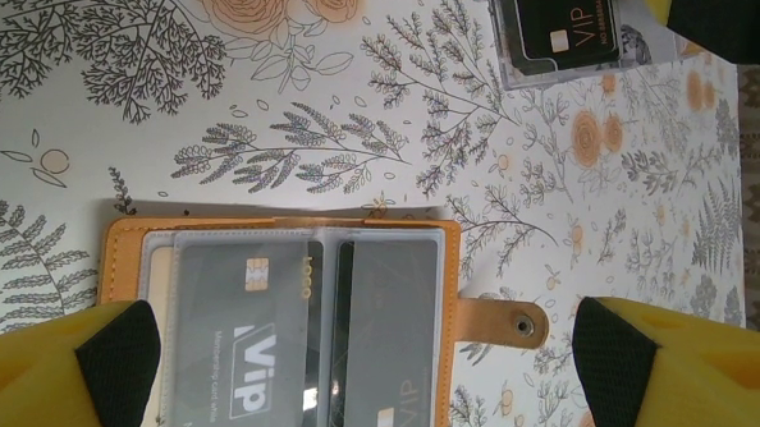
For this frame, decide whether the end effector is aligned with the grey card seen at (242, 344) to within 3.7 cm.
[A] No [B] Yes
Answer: [A]
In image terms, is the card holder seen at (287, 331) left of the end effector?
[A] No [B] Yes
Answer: [B]
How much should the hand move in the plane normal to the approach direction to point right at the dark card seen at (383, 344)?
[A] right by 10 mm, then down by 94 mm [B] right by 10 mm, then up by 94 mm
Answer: [A]
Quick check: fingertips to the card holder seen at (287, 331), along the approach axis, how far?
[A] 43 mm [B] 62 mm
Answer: [B]
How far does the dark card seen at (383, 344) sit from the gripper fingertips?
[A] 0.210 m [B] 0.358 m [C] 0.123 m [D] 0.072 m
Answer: [C]
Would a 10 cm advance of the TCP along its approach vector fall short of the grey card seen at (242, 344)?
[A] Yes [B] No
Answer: [B]
